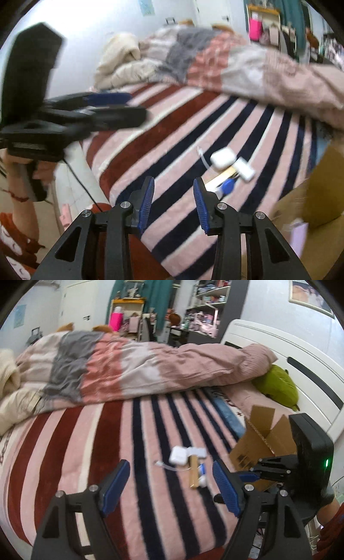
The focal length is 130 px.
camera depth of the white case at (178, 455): 32.3 cm
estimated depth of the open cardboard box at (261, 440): 23.6 cm
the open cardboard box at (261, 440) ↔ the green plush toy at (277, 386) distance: 58.1 cm
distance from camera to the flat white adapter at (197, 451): 34.7 cm
